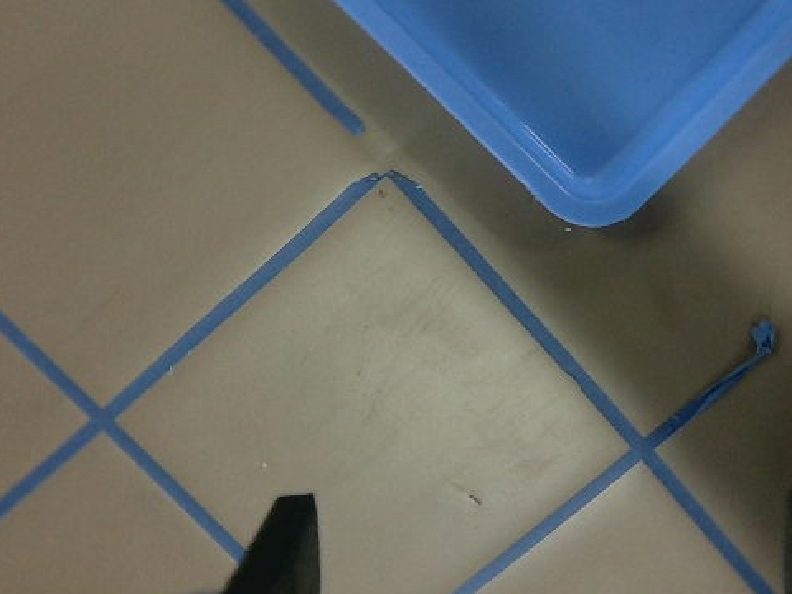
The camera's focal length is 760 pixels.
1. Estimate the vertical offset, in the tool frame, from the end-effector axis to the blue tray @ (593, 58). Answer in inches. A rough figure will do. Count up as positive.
5
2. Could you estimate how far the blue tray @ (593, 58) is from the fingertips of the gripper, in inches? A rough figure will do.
13
